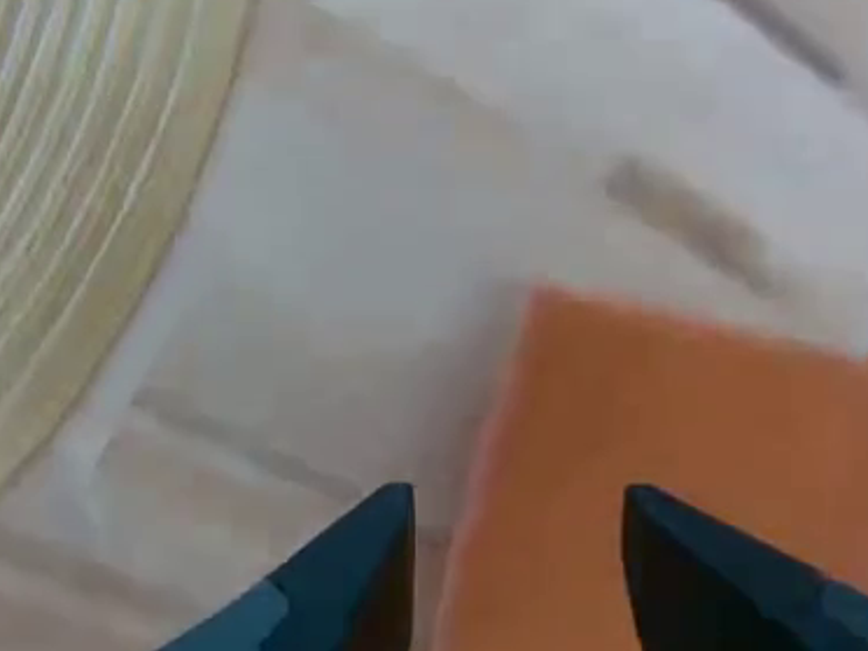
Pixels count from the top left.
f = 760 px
After a 0.72in push forward along its pointing axis, is the end effector still shy of the orange napkin at [733, 502]?
yes
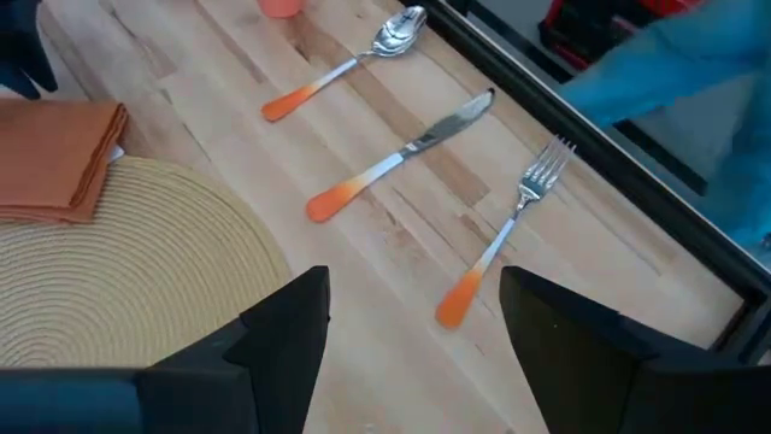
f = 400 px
After a 20in push forward along its pointing axis, is the end effector still shy of the fork at [504, 229]?
no
